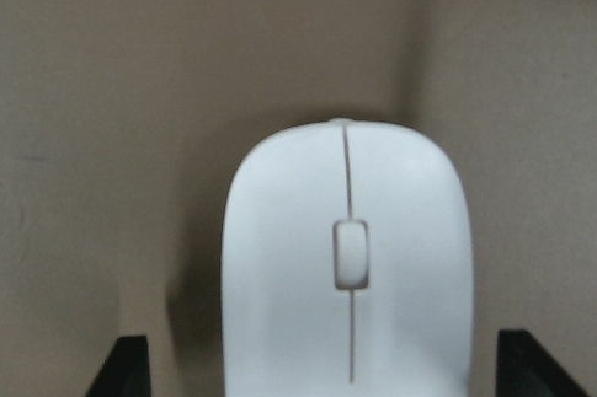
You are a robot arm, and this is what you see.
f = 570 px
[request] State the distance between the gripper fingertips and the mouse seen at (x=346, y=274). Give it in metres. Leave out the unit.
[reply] 0.043
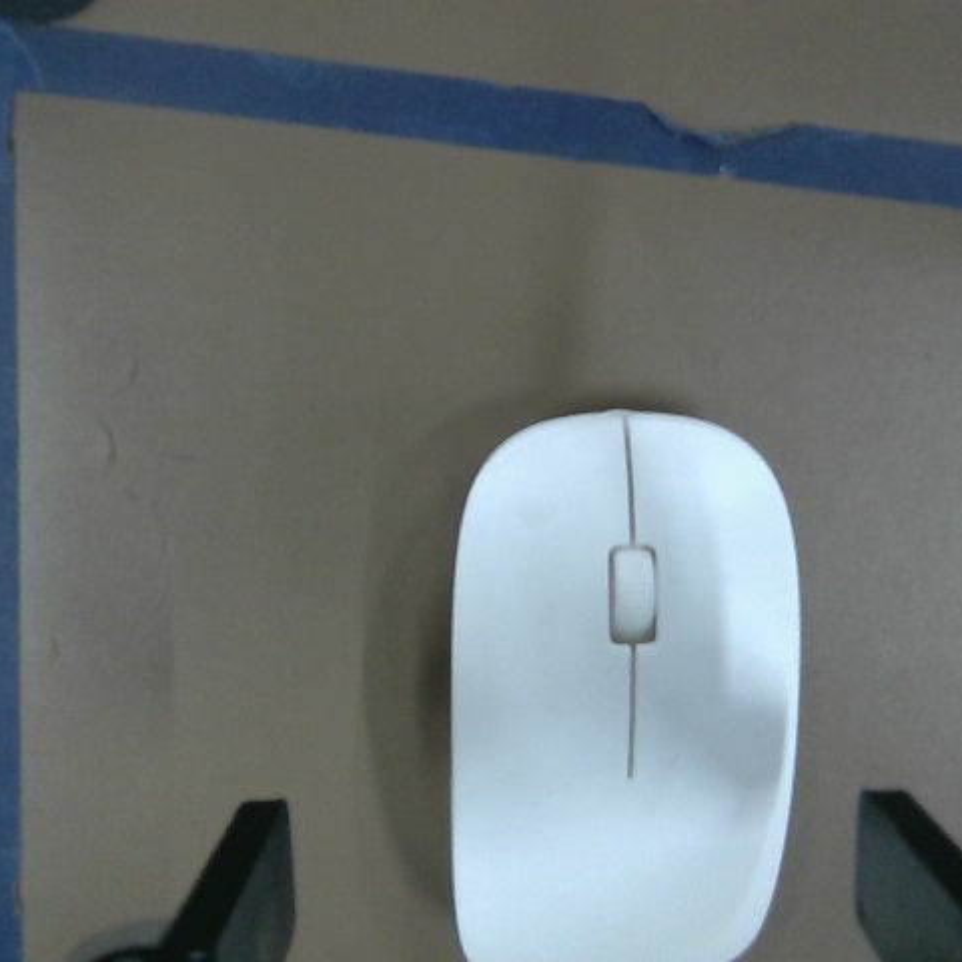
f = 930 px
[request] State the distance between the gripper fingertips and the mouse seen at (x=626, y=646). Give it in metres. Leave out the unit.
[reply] 0.034
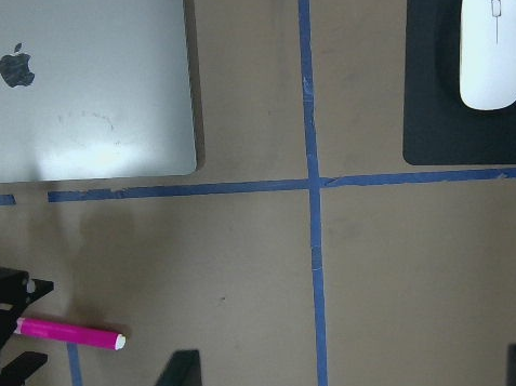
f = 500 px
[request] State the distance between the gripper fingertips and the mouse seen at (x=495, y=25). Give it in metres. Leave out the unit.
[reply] 0.358
